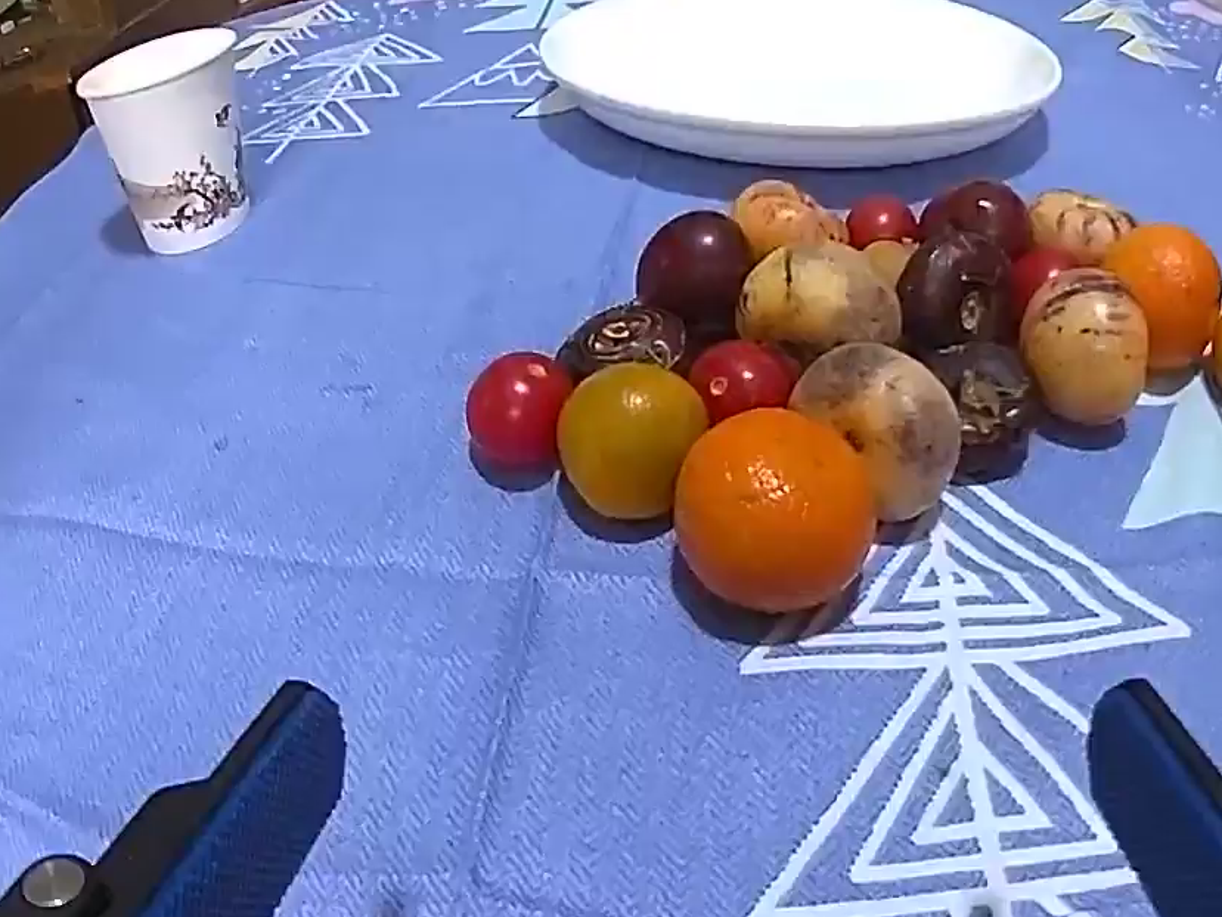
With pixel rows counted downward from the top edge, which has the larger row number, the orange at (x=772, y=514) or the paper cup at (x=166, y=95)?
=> the orange
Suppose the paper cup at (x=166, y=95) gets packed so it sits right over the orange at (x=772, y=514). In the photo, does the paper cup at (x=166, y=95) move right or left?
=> right
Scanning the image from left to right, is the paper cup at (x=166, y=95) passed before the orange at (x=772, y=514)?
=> yes
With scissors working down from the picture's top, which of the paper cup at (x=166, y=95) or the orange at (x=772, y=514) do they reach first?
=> the paper cup
